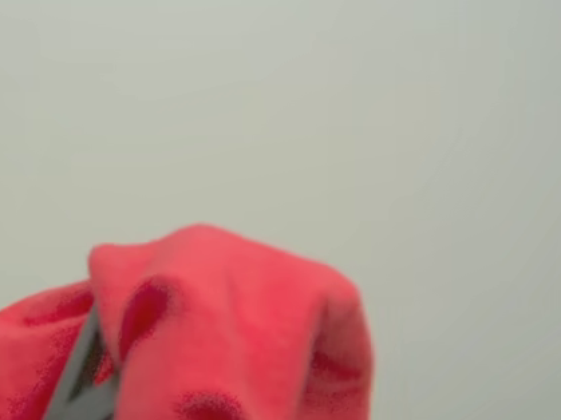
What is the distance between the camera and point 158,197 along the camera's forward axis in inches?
25.49

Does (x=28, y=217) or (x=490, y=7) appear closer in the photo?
(x=490, y=7)

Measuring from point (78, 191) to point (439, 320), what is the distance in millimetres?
373

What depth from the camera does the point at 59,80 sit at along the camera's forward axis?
643mm

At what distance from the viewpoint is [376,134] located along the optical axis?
0.600 meters

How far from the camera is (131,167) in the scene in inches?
25.45

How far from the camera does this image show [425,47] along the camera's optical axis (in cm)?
58.0

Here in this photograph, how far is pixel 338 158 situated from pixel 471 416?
0.887 ft

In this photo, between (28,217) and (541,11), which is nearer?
(541,11)

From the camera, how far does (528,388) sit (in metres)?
0.620

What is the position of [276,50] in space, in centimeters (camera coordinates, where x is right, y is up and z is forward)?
(-0.7, 14.0, 60.0)

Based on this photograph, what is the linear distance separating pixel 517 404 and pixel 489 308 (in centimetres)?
9.5

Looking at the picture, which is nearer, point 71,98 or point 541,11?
point 541,11

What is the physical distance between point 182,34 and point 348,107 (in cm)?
16.5

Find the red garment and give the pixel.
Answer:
[236,356]

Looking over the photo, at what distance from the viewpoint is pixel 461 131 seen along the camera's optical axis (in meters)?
0.588

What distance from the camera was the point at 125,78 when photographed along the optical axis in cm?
63.1

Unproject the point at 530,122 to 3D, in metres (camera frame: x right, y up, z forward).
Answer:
(0.196, 0.069, 0.578)
